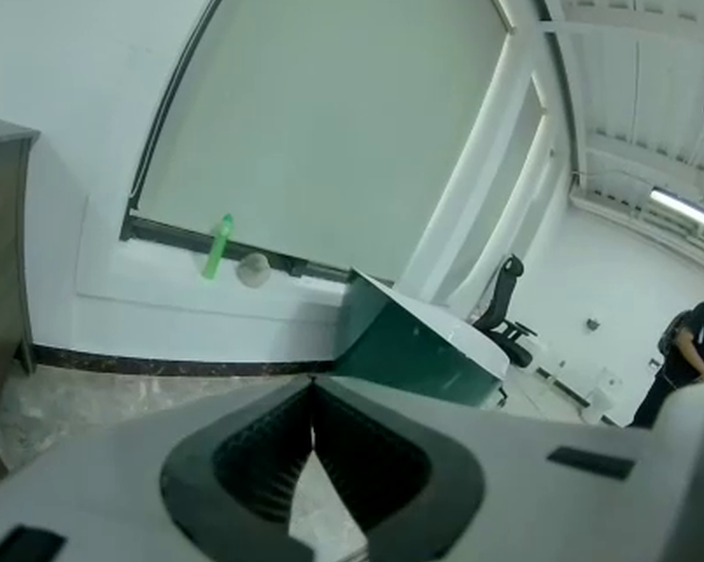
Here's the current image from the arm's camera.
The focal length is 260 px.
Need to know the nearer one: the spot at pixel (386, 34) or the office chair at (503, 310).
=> the spot at pixel (386, 34)
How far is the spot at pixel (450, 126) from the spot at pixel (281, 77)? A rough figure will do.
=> approximately 1.1 m
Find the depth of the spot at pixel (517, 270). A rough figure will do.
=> approximately 2.4 m
